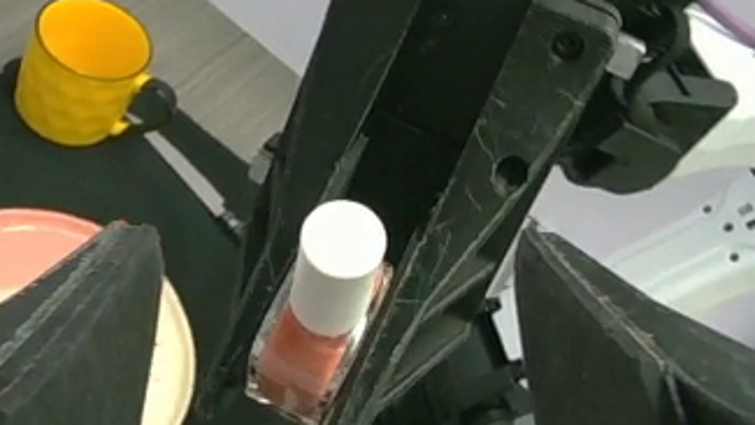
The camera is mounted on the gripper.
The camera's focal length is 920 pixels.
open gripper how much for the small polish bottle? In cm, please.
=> 1.6
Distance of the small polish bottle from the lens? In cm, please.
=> 16.5
